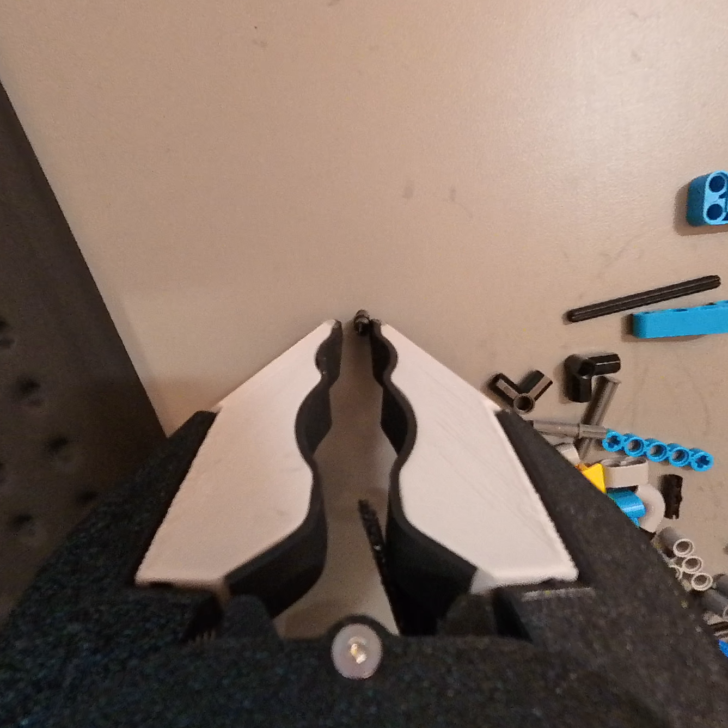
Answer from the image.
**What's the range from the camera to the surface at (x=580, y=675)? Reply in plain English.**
From the viewpoint of this photo, the surface at (x=580, y=675) is 2 inches away.

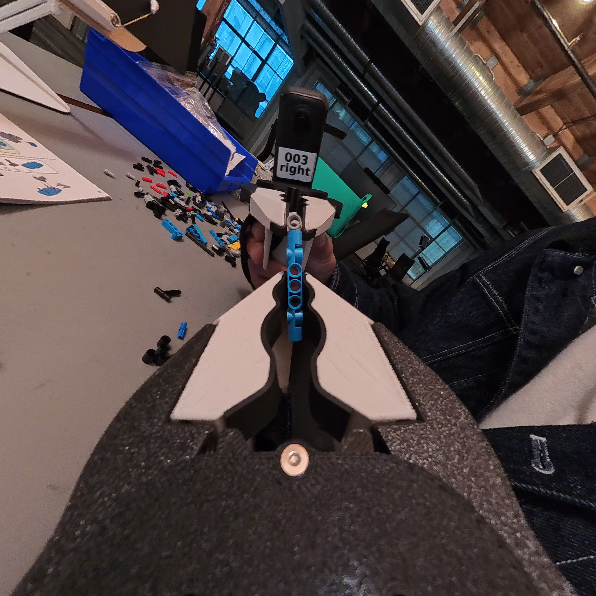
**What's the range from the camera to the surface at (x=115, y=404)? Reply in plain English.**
From the viewpoint of this photo, the surface at (x=115, y=404) is 6 inches away.

